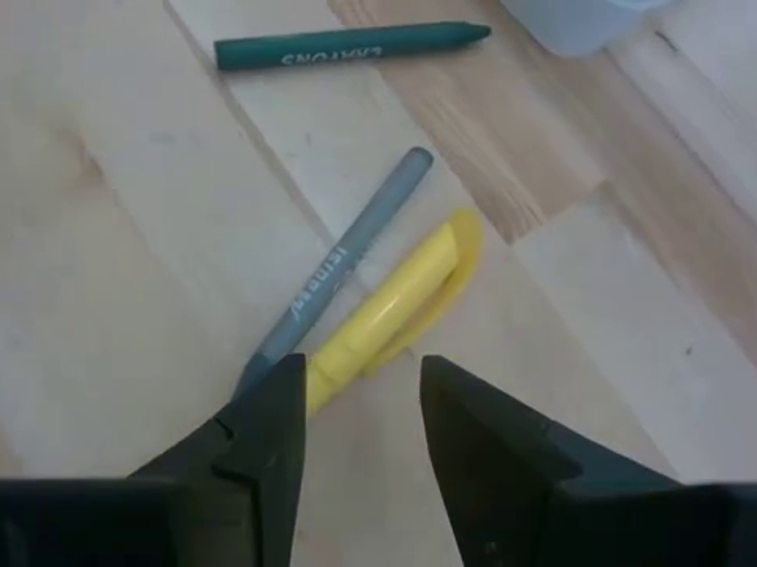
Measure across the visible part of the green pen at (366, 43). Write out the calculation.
Real size ≈ 8.8 cm
Edge pixels: (217, 56), (490, 33)
Size in pixels = √((490 - 217)² + (56 - 33)²) = 274 px
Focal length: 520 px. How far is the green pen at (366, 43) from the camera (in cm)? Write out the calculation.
Distance from the camera = focal length × real size / size in pixels = 520 × 8.8 / 274 = 16.7 cm
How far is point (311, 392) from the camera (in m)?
0.13
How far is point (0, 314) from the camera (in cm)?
12.6
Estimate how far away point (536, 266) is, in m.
0.15
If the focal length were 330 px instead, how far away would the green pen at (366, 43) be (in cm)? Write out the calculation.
Distance from the camera = focal length × real size / size in pixels = 330 × 8.8 / 274 = 10.6 cm
